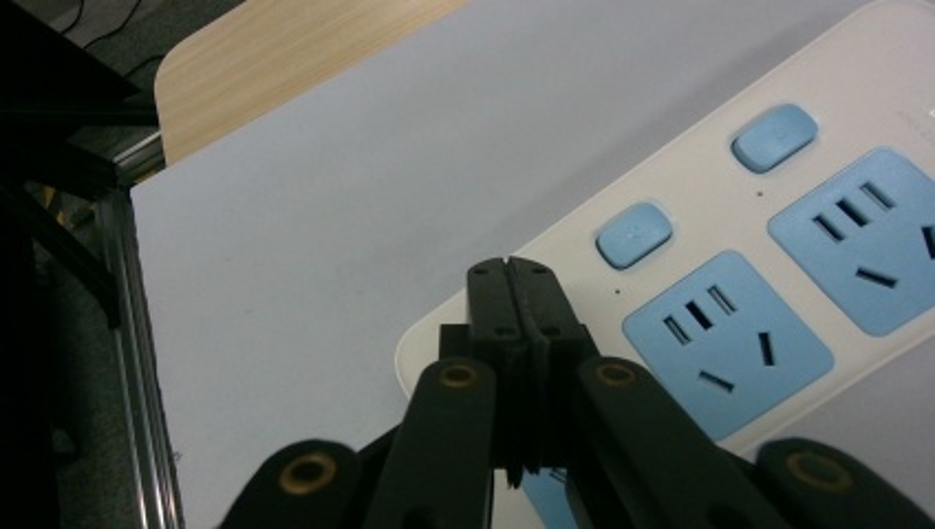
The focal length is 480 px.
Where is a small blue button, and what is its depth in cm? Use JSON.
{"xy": [781, 133], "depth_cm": 11.8}
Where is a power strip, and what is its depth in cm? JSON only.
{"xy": [742, 263], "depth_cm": 11.5}
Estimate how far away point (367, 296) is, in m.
0.175
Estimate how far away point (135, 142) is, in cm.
121.0
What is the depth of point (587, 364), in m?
0.074
